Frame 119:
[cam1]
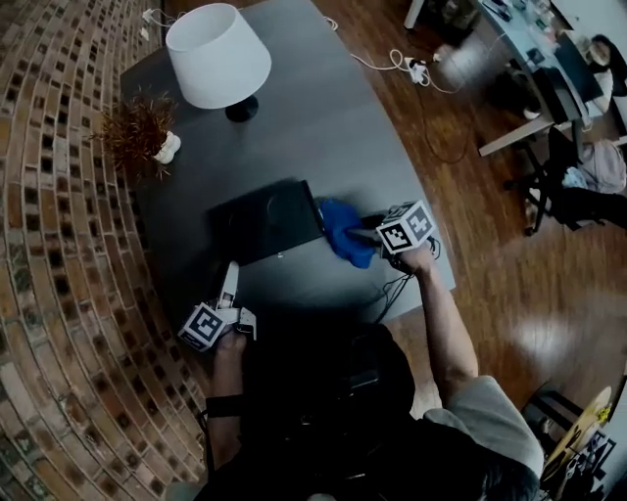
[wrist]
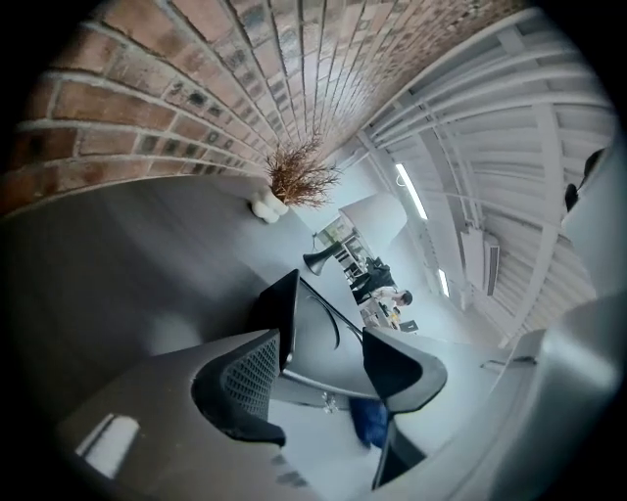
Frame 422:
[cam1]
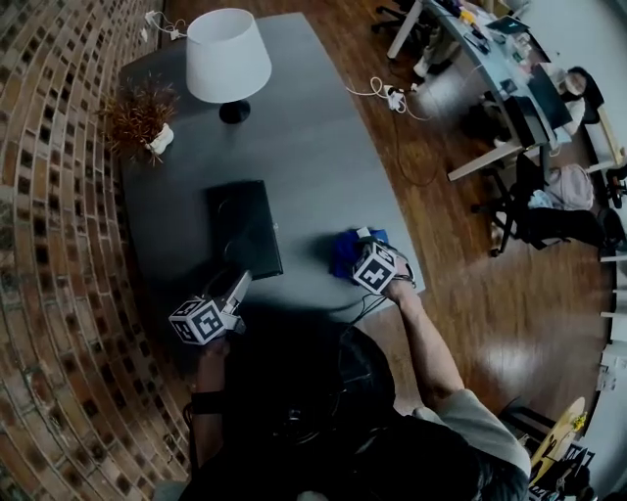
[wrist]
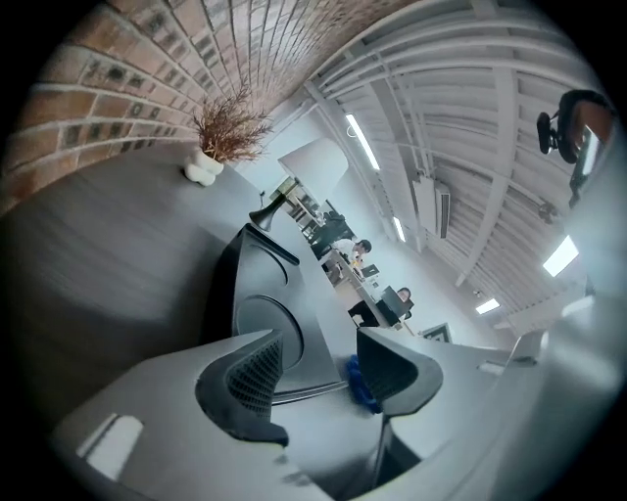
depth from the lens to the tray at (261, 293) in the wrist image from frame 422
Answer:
About 15.6 cm.
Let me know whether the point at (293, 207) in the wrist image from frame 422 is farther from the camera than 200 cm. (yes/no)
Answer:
Yes.
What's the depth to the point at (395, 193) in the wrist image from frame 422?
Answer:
About 325.9 cm.
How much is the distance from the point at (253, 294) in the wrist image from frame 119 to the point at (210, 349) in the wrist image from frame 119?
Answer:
About 16.6 cm.
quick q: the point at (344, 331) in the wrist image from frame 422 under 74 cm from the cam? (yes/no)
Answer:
Yes.
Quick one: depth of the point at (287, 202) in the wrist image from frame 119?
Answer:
About 41.9 cm.
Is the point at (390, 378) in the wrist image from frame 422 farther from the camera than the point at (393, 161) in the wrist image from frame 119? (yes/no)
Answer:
No.
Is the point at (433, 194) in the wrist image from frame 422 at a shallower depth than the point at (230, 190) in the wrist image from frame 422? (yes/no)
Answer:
No.
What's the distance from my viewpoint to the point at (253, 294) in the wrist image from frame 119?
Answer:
About 22.4 cm.
